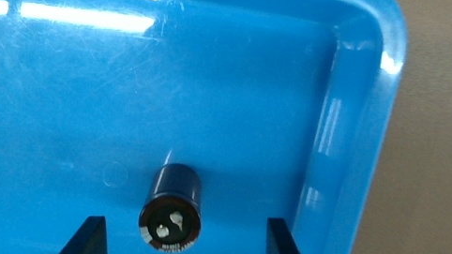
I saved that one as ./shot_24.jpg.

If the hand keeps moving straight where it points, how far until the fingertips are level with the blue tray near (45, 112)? 5.0 cm
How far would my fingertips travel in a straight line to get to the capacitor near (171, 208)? 1.8 cm
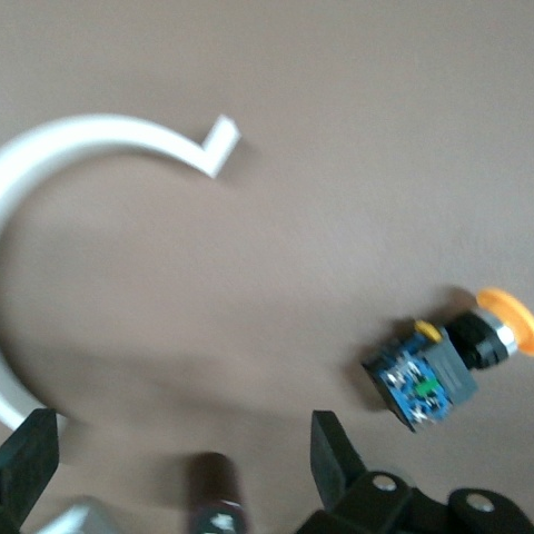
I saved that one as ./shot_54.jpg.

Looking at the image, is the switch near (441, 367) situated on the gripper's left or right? Right
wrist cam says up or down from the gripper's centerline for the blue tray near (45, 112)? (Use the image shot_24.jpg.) Up
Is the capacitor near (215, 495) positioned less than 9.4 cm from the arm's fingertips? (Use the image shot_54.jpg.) Yes
